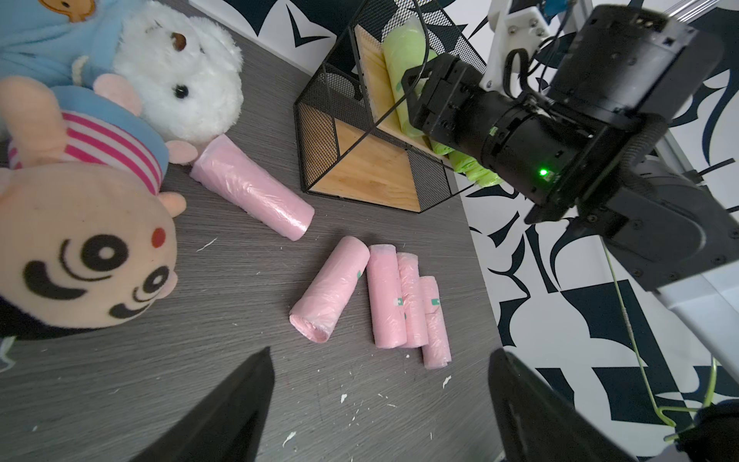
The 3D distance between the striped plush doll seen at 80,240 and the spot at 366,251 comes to 28.6 centimeters.
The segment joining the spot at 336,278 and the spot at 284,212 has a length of 10.2 centimeters.
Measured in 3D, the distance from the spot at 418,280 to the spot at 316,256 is 18.1 centimeters.
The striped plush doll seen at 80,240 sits 14.7 centimeters from the camera.
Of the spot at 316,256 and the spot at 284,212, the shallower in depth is the spot at 284,212.
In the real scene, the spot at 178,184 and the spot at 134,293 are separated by 14.0 centimeters, point to point.
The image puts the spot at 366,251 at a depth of 38.5 centimeters.
